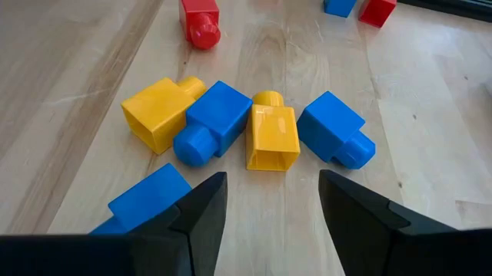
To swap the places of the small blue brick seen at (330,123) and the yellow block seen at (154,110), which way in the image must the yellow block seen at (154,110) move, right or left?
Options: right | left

right

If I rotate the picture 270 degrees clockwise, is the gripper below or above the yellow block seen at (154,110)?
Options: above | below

above

